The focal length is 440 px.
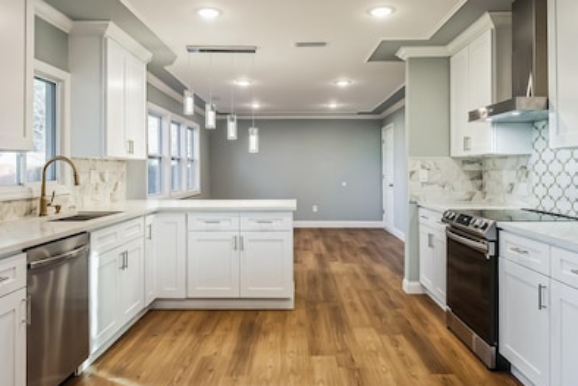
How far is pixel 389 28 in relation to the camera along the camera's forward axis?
3564 mm

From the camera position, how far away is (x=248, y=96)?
6.80 meters

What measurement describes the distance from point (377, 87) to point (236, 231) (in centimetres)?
341

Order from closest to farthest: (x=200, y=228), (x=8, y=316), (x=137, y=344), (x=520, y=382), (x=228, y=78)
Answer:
(x=8, y=316) < (x=520, y=382) < (x=137, y=344) < (x=200, y=228) < (x=228, y=78)

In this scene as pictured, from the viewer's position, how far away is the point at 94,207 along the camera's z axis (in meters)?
3.68

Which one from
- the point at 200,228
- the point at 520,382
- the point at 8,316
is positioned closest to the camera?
the point at 8,316

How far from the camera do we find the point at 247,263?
3.78 meters

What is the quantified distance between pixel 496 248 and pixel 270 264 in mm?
1828

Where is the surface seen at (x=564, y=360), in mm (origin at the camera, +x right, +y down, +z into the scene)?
(1294, 781, 2099)

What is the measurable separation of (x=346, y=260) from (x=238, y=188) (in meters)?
3.85

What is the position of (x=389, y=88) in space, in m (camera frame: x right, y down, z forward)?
(1.44, -1.51, 6.18)

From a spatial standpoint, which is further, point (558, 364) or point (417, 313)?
point (417, 313)

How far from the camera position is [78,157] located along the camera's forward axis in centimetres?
353

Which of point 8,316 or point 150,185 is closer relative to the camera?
point 8,316

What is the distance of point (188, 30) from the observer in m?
3.57

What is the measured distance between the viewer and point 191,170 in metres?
7.79

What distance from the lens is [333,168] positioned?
9.07 meters

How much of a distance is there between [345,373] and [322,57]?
10.1ft

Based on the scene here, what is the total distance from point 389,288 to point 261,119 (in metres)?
5.41

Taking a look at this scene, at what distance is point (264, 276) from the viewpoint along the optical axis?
12.5 feet

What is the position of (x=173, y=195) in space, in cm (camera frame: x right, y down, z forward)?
(-171, 3, 648)

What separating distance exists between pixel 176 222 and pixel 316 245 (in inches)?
143

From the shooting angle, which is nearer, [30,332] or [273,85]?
[30,332]
